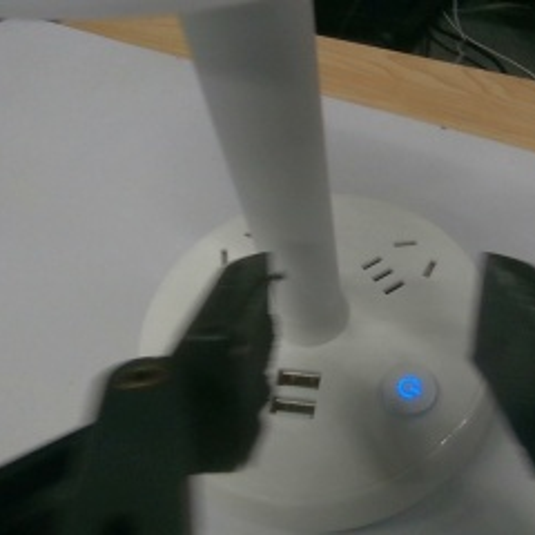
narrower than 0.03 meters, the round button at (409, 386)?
yes
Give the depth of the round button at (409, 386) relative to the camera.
Roughly 136 millimeters.
